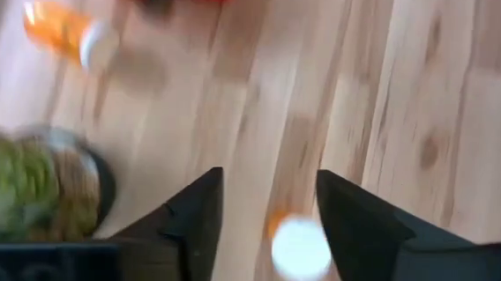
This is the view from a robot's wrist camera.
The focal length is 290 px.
> Identify the direction, left or right, in which the white cap near (100, 44) must move to be horizontally centred in the picture.
right
> To close up the space between the gripper and the bottle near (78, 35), which way should the gripper move sideways?
left
> To narrow the gap to the white cap near (100, 44), which vertical direction should the gripper move in the picture?
up
> Retreating from the bottle: gripper down or up in the image?
down
